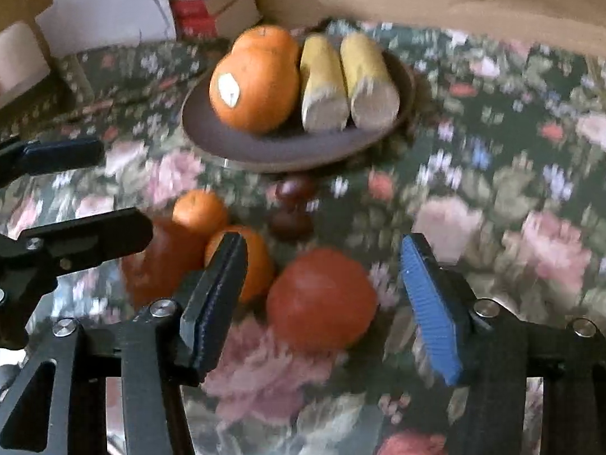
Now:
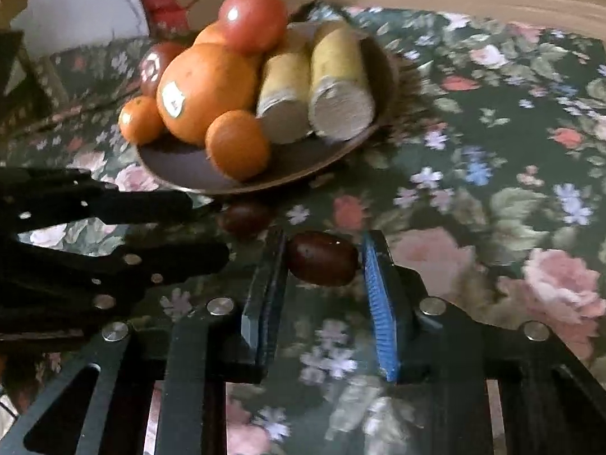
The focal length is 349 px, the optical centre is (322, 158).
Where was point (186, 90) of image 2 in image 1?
[242, 83]
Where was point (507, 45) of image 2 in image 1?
[501, 59]
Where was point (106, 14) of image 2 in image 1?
[135, 17]
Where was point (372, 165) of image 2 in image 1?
[397, 150]
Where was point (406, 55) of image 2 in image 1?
[416, 65]
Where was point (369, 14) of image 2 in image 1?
[380, 30]
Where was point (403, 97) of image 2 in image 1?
[417, 98]
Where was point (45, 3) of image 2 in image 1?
[72, 2]
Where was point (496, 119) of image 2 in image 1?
[493, 119]
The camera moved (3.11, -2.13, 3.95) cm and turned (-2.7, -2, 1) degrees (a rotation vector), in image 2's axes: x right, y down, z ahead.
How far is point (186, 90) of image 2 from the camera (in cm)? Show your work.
In image 1: (242, 83)
Lens distortion: too large to triangulate
Estimated depth ≈ 18.8 cm
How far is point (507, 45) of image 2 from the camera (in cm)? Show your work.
In image 1: (501, 59)
Lens distortion: too large to triangulate
Estimated depth ≈ 27.5 cm
